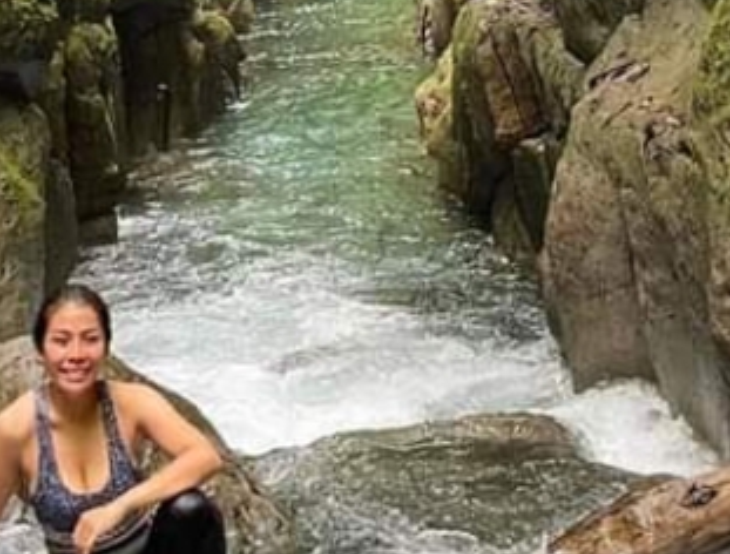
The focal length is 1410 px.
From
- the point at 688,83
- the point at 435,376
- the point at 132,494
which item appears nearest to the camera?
the point at 132,494

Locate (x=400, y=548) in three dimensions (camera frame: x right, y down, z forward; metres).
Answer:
(0.17, 1.37, 7.26)

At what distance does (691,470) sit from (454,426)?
141cm

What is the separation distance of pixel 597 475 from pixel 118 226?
25.0 ft

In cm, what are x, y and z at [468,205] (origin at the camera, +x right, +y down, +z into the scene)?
(99, -70, 1417)

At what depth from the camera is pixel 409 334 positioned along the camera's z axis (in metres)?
11.3

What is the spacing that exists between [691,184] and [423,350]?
3.37 metres

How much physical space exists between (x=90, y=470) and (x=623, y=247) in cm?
623

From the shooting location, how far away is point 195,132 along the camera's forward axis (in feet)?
60.6

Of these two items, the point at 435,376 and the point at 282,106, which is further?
the point at 282,106

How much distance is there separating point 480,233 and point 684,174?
5782 millimetres

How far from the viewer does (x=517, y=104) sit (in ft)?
40.4

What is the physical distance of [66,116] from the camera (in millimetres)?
13459

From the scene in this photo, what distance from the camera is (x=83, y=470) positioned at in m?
3.44

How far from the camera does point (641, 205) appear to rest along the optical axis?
8.76 meters

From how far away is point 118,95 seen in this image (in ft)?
52.3

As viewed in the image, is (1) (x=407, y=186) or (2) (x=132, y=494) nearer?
(2) (x=132, y=494)

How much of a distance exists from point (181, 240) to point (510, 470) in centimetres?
666

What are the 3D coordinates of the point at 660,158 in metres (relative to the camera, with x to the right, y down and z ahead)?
(1.67, -0.68, 8.40)

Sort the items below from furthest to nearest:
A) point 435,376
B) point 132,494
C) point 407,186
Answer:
1. point 407,186
2. point 435,376
3. point 132,494

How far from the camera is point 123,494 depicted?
11.2ft

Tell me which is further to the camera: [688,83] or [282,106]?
[282,106]

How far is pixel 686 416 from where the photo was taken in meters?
8.54
